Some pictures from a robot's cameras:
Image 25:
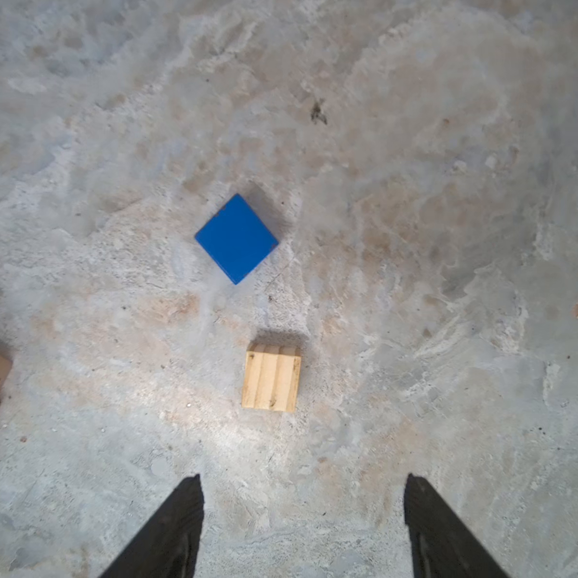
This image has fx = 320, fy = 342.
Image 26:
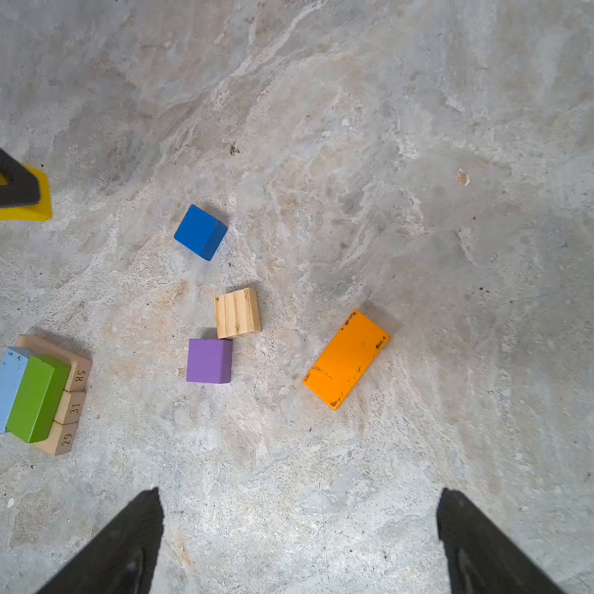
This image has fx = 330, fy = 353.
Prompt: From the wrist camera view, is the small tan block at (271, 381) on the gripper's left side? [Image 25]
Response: Yes.

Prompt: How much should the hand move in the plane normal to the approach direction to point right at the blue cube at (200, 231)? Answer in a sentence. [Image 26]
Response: Move the gripper 7.2 cm to the left and 2.9 cm up.

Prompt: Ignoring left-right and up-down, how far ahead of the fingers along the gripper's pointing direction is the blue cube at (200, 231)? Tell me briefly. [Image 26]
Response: Approximately 19.7 cm.

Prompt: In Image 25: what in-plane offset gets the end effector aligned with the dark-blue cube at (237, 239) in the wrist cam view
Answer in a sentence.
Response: Slide 3.0 cm to the left and 4.6 cm up.

